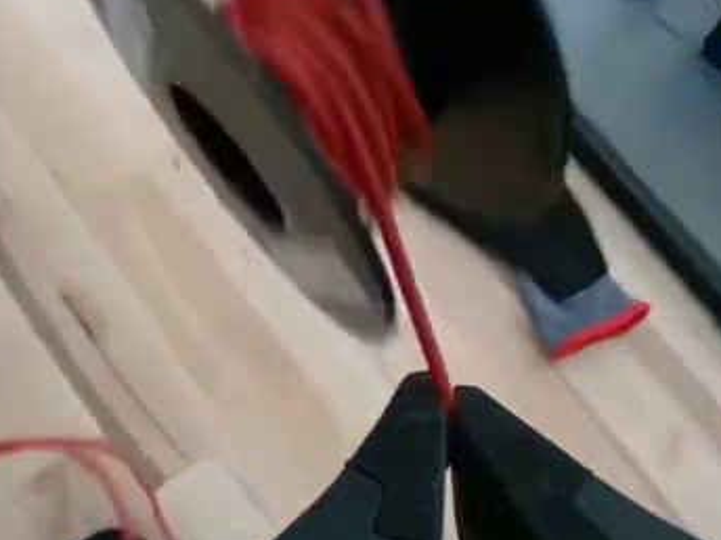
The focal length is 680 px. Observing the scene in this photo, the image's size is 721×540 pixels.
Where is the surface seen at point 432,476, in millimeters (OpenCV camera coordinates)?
(8, 22, 71)

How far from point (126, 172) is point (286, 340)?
0.116 m

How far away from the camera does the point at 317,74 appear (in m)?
0.107

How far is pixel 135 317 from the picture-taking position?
0.310 m

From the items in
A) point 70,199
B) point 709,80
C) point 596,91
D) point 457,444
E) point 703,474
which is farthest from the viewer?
point 709,80

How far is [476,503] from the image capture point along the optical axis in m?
0.082

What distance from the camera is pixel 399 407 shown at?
0.093 meters

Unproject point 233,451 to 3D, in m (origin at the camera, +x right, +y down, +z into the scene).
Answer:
(-0.055, 0.079, 0.295)

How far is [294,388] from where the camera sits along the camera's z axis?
320mm

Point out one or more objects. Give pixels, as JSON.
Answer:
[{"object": "red cord", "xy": [418, 321]}, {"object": "spool", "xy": [244, 145]}]

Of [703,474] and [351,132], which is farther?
[703,474]

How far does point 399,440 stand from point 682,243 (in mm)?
429

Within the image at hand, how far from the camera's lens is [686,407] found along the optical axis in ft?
1.336

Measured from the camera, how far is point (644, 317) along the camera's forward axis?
1.329ft

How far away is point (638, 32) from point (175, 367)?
224.7cm

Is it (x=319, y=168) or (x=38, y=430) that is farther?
(x=38, y=430)

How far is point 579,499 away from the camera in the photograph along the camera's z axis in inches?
2.61

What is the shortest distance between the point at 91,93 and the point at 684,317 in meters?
0.388
